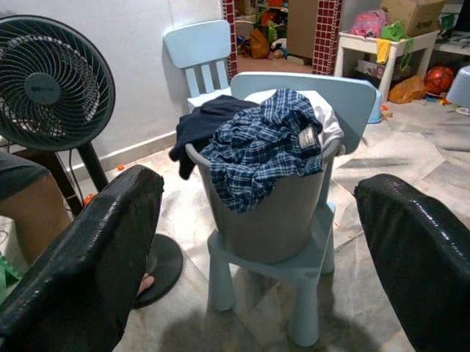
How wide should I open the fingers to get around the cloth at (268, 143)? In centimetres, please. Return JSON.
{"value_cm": 21.2}
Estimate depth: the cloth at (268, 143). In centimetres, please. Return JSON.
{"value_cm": 52.7}
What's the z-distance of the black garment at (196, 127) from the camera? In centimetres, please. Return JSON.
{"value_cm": 63.5}
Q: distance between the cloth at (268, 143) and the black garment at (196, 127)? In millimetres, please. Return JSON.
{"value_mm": 183}
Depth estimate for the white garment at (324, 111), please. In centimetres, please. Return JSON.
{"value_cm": 64.6}
